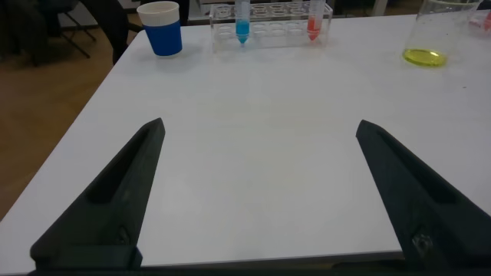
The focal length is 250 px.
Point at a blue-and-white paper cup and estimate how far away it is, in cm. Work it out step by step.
Pixel: (169, 43)
Opposite edges: (145, 29), (179, 27)
Size in the image = √((179 − 145)² + (29 − 27)²) = 34 px
Actual size ≈ 6.5 cm
Distance from the camera = focal length × actual size ÷ size in the image = 250 × 6.5 ÷ 34 = 47.8 cm
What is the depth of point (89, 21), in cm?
269.4
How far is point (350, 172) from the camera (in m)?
0.28
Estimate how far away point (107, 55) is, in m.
2.21
